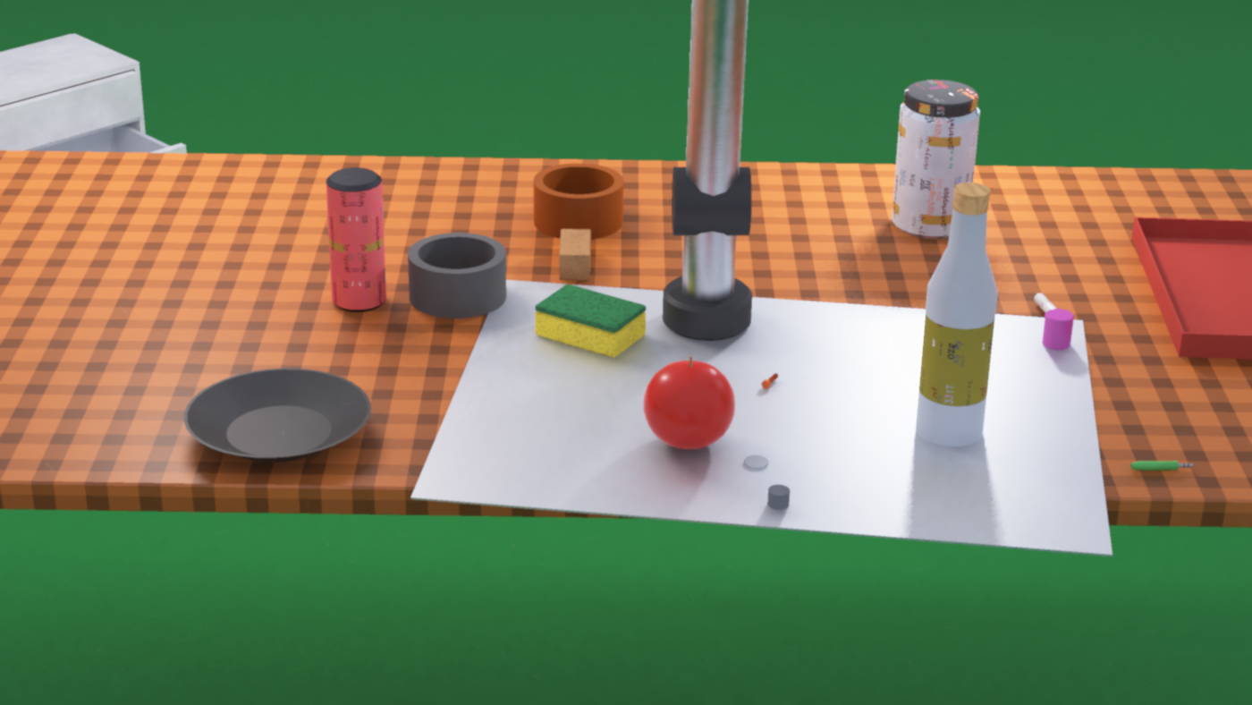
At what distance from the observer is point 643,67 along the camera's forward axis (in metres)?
4.66

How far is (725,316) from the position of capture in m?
2.07

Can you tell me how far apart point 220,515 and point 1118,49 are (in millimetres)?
2588

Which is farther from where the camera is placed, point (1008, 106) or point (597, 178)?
point (1008, 106)

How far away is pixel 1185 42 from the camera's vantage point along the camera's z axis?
4.86 m

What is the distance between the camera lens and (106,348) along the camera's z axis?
205.3cm

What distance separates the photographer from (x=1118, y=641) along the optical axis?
278.6 cm

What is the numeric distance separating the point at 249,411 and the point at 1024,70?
10.035ft

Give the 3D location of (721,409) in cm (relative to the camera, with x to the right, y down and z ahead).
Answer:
(8.1, 4.8, 186.3)

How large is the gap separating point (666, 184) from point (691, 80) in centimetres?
44.9

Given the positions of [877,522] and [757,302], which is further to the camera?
[757,302]

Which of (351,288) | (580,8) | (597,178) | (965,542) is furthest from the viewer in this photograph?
(580,8)

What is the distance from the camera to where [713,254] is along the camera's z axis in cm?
205.7

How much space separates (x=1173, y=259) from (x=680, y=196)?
57.1 centimetres

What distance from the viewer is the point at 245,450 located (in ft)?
6.17

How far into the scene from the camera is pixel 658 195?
7.867 feet

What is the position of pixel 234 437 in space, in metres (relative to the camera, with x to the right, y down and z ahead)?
(-0.340, 0.074, 1.898)
